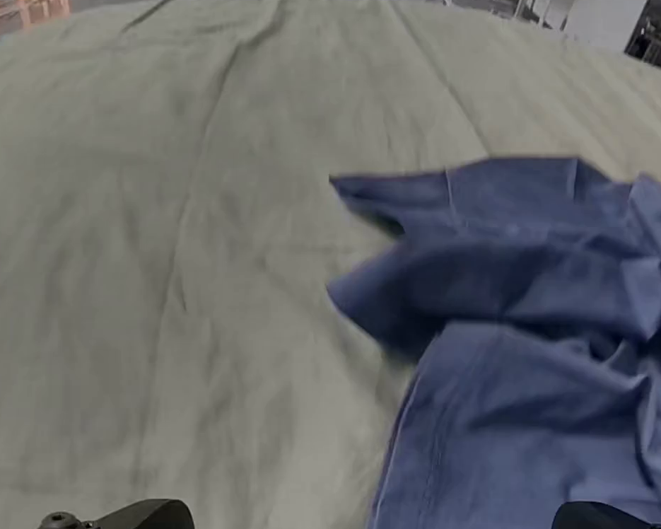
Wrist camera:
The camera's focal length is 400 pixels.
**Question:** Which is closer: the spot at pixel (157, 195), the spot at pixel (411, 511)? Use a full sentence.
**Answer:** Between the spot at pixel (157, 195) and the spot at pixel (411, 511), the lens is nearest to the spot at pixel (411, 511).

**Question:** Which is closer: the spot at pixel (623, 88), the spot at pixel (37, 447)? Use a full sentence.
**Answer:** Between the spot at pixel (623, 88) and the spot at pixel (37, 447), the lens is nearest to the spot at pixel (37, 447).

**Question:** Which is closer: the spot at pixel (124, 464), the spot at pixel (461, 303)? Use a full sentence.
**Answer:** Between the spot at pixel (124, 464) and the spot at pixel (461, 303), the lens is nearest to the spot at pixel (124, 464).

